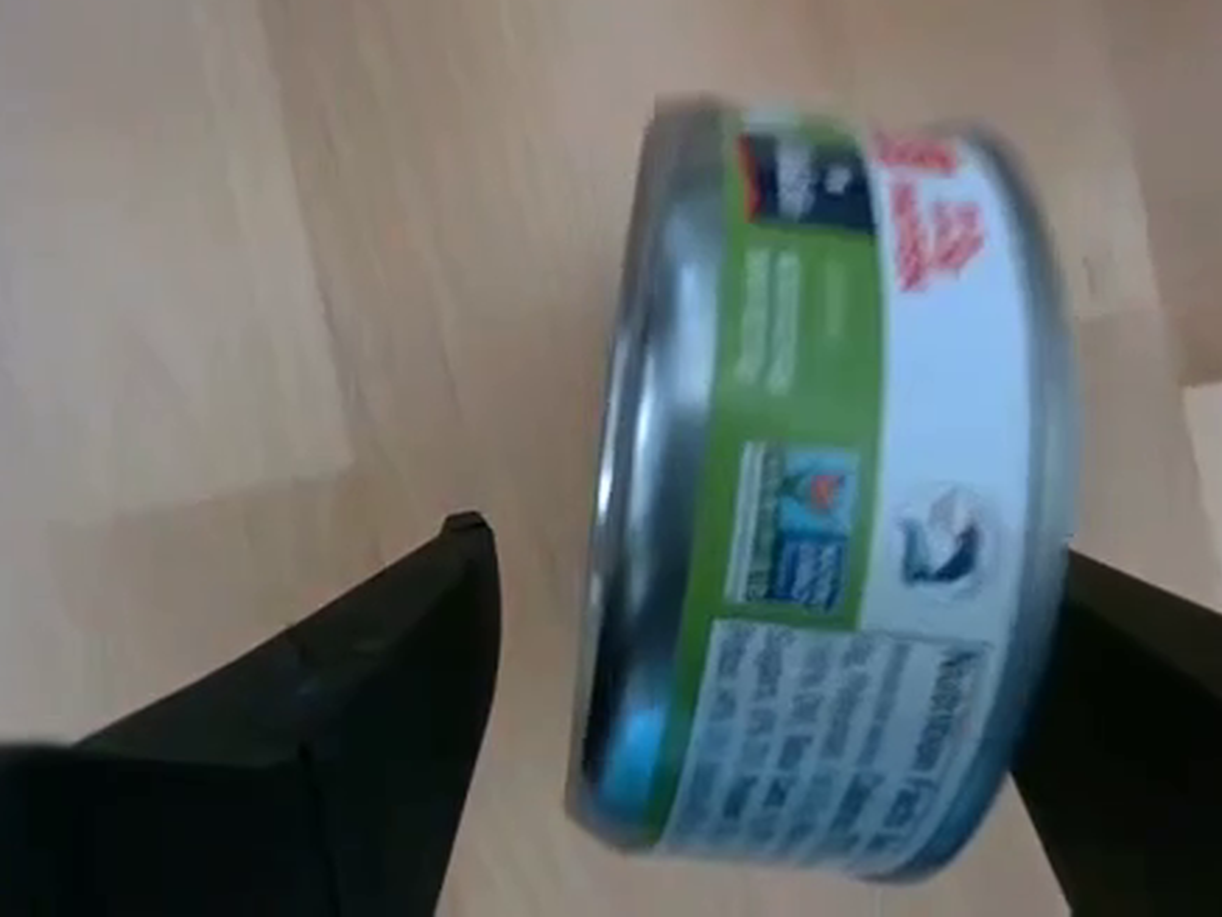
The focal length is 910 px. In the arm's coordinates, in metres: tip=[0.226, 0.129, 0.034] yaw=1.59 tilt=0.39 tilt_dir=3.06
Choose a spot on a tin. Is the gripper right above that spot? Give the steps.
Tin: pixel (837, 510)
Going straight down, the gripper lands at: (736, 570)
Gap right in the picture: about 0.002 m
Gap up in the picture: about 0.011 m
Picture right, in the arm's axes = (cos(yaw), sin(yaw)) = (cos(1.59), sin(1.59)) = (-0.019, 1.000)
Picture up, in the arm's axes = (-sin(yaw), cos(yaw)) = (-1.000, -0.019)
Move = gap right * picture right + gap up * picture up = 0.002 * (-0.019, 1.000) + 0.011 * (-1.000, -0.019) = (-0.011, 0.002) m
Target = tip + move = (0.226, 0.129) + (-0.011, 0.002) = (0.215, 0.131) m
Length of the move = sqrt((-0.011)^2 + 0.002^2) = 0.011 m
Lined up (within 0.02 m)? 0.011 < 0.02, so yes
